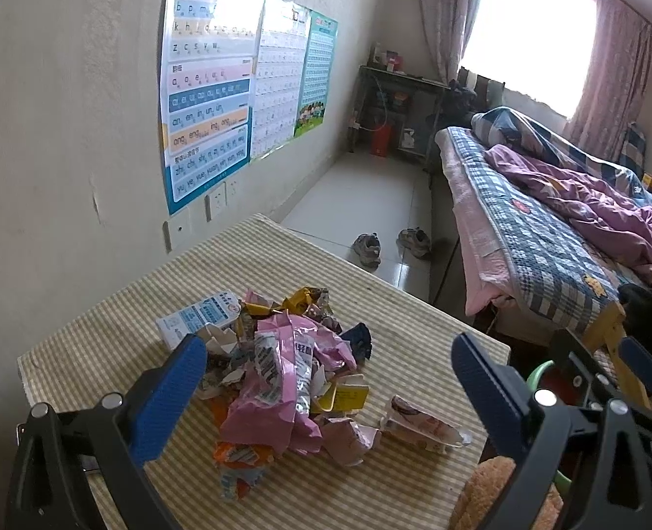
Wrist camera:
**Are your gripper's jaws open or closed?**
My gripper's jaws are open.

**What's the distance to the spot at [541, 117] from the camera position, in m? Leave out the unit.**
2.02

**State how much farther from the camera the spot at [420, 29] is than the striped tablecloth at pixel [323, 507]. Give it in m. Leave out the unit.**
1.68

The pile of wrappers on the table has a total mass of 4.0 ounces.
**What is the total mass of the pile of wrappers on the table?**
The pile of wrappers has a total mass of 4.0 ounces.

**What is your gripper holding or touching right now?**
My gripper isn't holding anything.

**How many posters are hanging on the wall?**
Three posters

